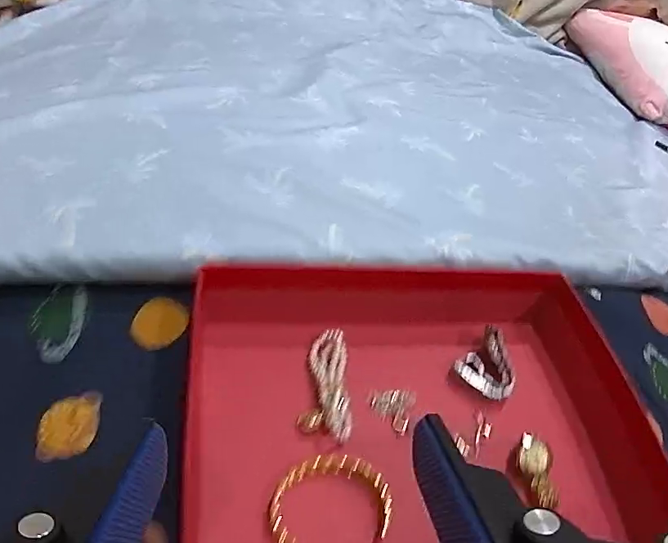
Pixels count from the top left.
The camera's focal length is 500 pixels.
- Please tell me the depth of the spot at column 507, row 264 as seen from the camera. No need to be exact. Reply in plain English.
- I'd say 35 cm.
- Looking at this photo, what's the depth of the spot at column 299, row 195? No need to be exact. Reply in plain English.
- Maybe 36 cm.
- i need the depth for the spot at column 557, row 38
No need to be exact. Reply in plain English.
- I'd say 98 cm.
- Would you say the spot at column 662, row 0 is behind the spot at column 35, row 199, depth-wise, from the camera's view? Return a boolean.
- True
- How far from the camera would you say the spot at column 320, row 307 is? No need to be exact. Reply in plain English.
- Estimated at 30 cm.
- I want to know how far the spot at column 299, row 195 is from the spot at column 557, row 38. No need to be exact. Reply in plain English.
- Close to 95 cm.
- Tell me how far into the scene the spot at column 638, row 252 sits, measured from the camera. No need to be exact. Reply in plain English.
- Approximately 40 cm.
